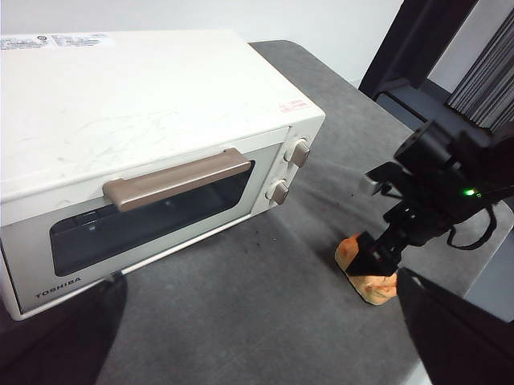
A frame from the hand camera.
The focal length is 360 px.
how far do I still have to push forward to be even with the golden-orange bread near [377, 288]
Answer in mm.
Roughly 320 mm
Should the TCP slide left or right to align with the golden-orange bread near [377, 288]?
Right
